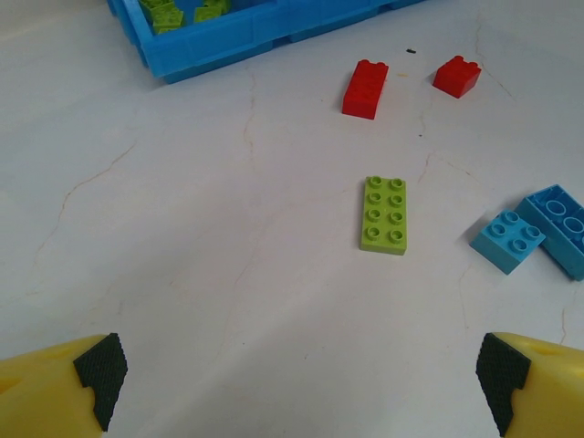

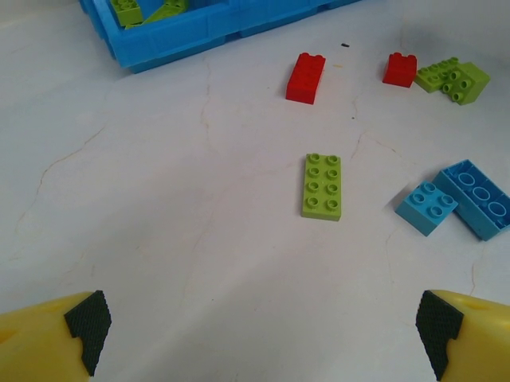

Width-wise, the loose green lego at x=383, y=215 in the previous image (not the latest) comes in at thirty-one millimetres.
